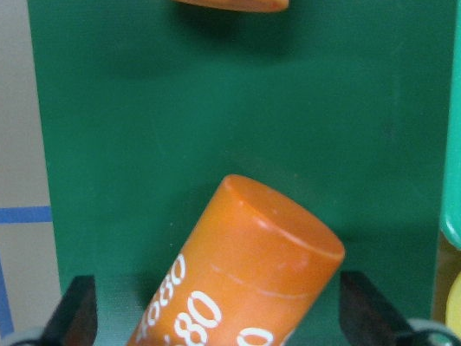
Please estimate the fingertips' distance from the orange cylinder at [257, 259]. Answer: Estimated at 5.2 centimeters.
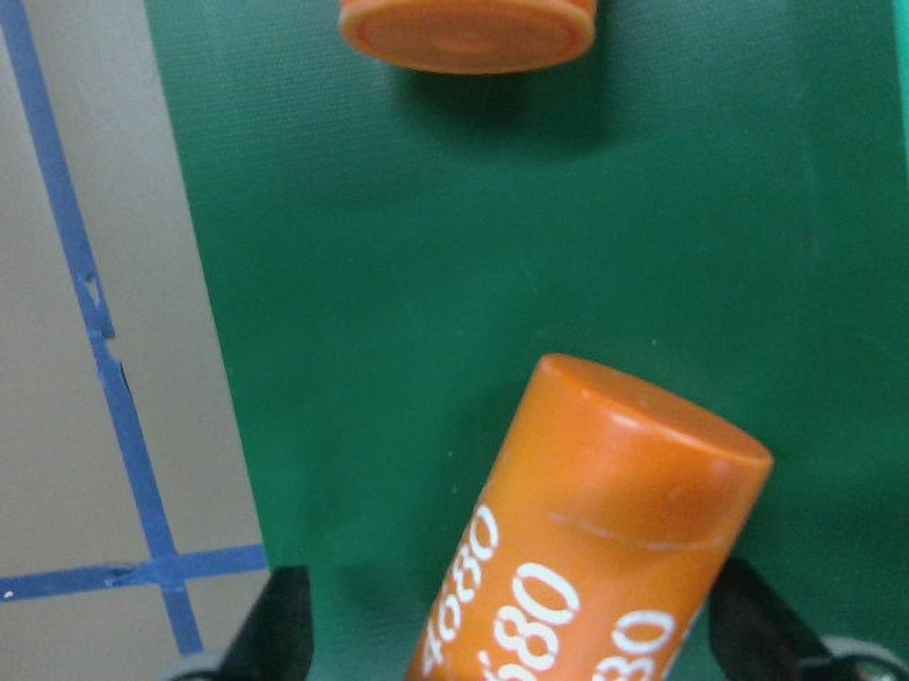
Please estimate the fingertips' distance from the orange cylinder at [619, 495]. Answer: Estimated at 5.8 centimeters.
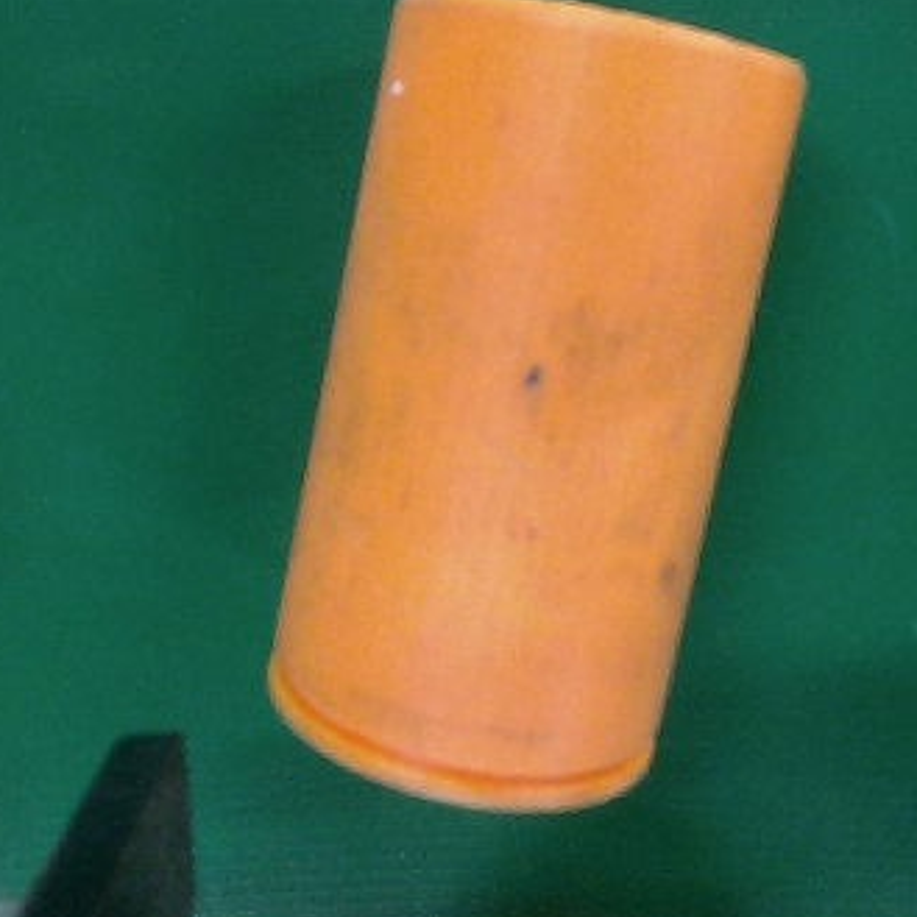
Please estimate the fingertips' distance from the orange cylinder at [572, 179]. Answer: Estimated at 7.7 centimeters.
